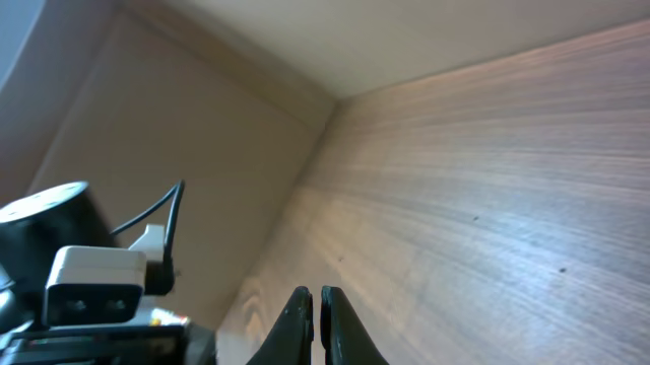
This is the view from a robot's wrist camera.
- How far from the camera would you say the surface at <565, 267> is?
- ~258 millimeters
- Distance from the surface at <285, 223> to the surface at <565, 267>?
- ~697 millimeters
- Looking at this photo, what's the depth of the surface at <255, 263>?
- ~963 millimeters
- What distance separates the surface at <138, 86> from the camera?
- ~856 millimeters
